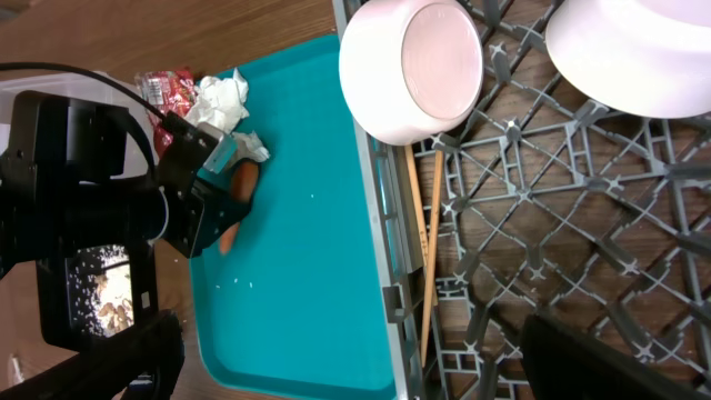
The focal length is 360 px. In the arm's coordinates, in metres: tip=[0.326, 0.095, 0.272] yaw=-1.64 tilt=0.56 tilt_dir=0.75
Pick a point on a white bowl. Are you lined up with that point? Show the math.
White bowl: at (411, 61)
Spot straight below the gripper: (472, 220)
Gap right in the image ≈ -0.028 m
Gap up in the image ≈ 0.118 m
Image right, in the arm's axes = (cos(yaw), sin(yaw)) = (cos(-1.64), sin(-1.64)) = (-0.069, -0.998)
Image up, in the arm's axes = (-sin(yaw), cos(yaw)) = (0.998, -0.069)
Move = gap right · image right + gap up · image up = -0.028 · (-0.069, -0.998) + 0.118 · (0.998, -0.069) = (0.120, 0.020) m
New position = tip + move = (0.326, 0.095) + (0.120, 0.020) = (0.446, 0.115) m
Distance to move = √(0.120² + 0.020²) = 0.122 m
Lined up (within 0.02 m)? 0.122 ≥ 0.02, so no
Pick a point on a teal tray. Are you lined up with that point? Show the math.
Teal tray: at (292, 333)
Spot straight below the gripper: (472, 220)
Gap right in the image ≈ -0.208 m
Gap up in the image ≈ -0.154 m
Image right, in the arm's axes = (cos(yaw), sin(yaw)) = (cos(-1.64), sin(-1.64)) = (-0.069, -0.998)
Image up, in the arm's axes = (-sin(yaw), cos(yaw)) = (0.998, -0.069)
Move = gap right · image right + gap up · image up = -0.208 · (-0.069, -0.998) + (-0.154) · (0.998, -0.069) = (-0.139, 0.218) m
New position = tip + move = (0.326, 0.095) + (-0.139, 0.218) = (0.187, 0.313) m
Distance to move = √((-0.139)² + 0.218²) = 0.259 m
Lined up (within 0.02 m)? 0.259 ≥ 0.02, so no
